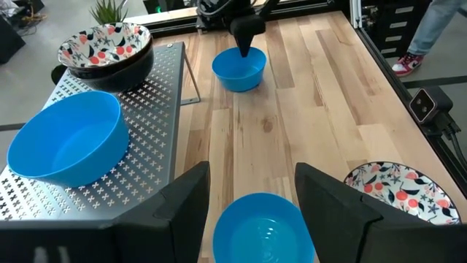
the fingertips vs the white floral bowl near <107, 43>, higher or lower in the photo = lower
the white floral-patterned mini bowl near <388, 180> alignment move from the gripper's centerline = right 0.20m, down 0.12m
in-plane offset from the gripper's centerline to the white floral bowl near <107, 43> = left 0.21m, up 0.06m
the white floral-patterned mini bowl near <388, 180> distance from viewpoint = 0.33m
